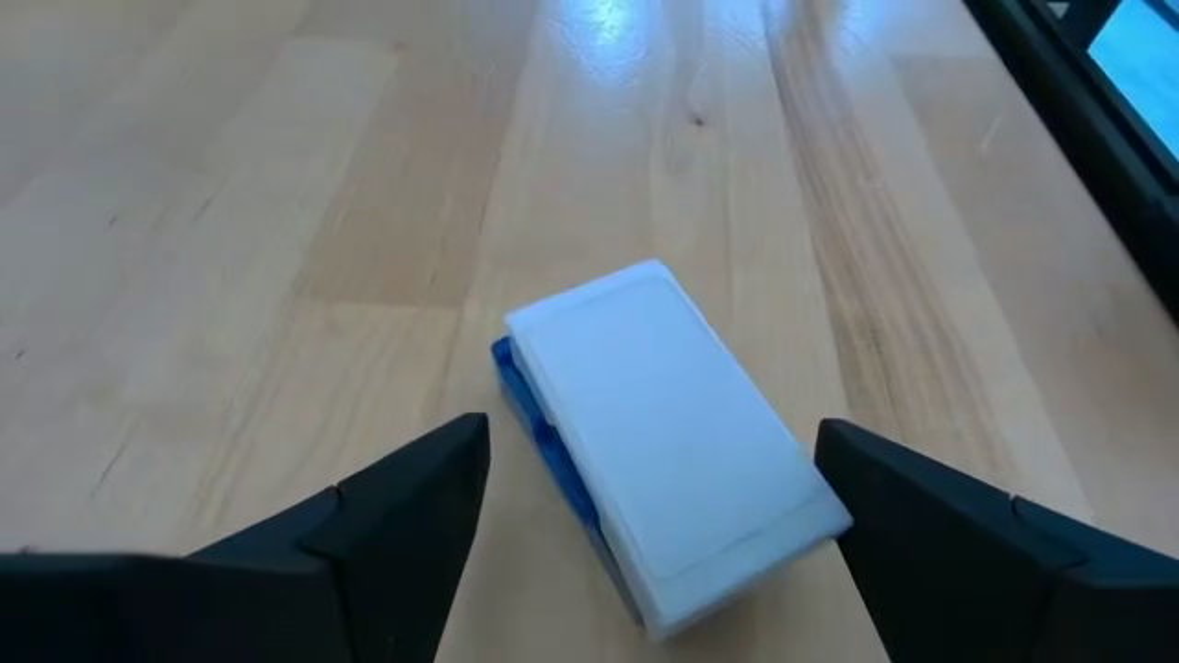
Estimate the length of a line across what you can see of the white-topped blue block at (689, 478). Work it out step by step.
True size ≈ 6.1 cm
Edges: (576, 288), (751, 582)
Size in pixels = sqrt((751 - 576)^2 + (582 - 288)^2) = 342 px
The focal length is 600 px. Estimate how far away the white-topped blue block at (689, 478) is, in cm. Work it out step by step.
Depth = focal length * true size / size in pixels = 600 * 6.1 / 342 = 10.7 cm
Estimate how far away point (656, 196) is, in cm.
18.4
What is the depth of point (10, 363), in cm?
14.3
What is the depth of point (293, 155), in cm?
19.3
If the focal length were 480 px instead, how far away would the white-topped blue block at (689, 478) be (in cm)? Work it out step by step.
Depth = focal length * true size / size in pixels = 480 * 6.1 / 342 = 8.6 cm
